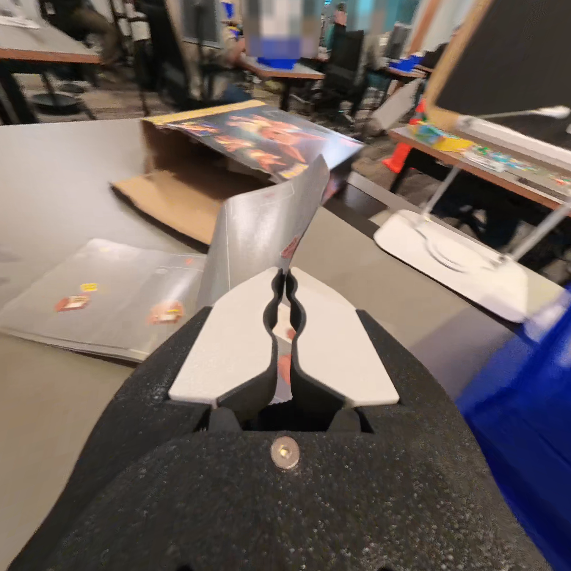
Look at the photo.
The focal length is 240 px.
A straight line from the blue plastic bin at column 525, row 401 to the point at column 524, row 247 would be 35.5 centimetres long.
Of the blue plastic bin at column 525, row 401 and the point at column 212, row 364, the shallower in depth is the point at column 212, row 364.
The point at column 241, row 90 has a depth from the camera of 206.0 centimetres.
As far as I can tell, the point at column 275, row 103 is 389.1 centimetres from the camera.
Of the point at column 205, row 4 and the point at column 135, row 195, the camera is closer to the point at column 135, row 195.
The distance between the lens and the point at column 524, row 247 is 35.5 centimetres.
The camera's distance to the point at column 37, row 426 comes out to 16.4 centimetres.
